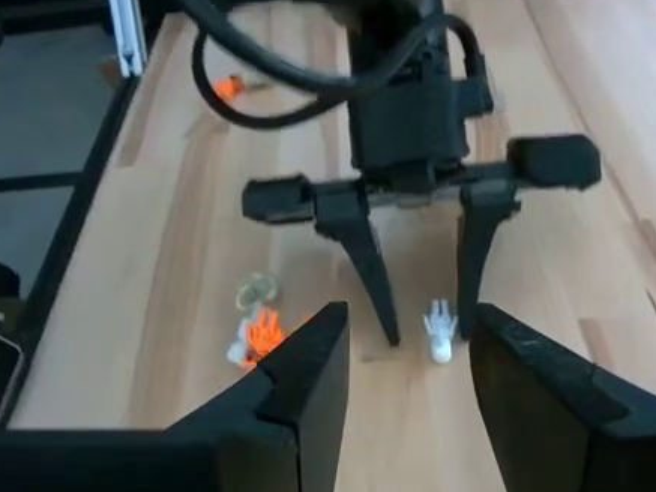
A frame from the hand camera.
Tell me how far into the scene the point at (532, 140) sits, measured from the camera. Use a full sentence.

From the lens, the point at (532, 140) is about 23.3 centimeters away.

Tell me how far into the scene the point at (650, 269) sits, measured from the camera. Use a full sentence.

From the lens, the point at (650, 269) is about 26.8 centimeters away.

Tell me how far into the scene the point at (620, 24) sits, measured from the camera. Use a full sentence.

From the lens, the point at (620, 24) is about 41.5 centimeters away.

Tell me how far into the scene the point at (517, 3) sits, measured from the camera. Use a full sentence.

From the lens, the point at (517, 3) is about 46.1 centimeters away.

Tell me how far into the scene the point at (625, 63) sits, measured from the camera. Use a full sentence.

From the lens, the point at (625, 63) is about 38.1 centimeters away.

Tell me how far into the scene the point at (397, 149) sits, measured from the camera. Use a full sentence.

From the lens, the point at (397, 149) is about 24.0 centimeters away.

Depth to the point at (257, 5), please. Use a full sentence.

The point at (257, 5) sits 53.2 centimeters from the camera.

